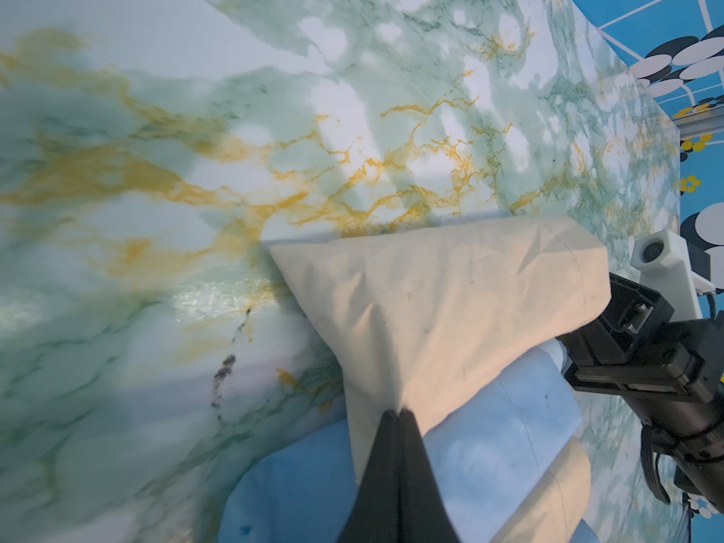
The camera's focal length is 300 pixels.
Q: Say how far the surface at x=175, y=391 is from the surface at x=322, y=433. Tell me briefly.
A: distance from the surface at x=175, y=391 to the surface at x=322, y=433 is roughly 50 millimeters
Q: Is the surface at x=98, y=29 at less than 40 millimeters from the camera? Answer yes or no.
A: No
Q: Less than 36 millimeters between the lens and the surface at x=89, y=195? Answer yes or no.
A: No
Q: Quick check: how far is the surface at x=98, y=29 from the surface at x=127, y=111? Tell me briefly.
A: The real-world distance between the surface at x=98, y=29 and the surface at x=127, y=111 is approximately 20 millimeters.
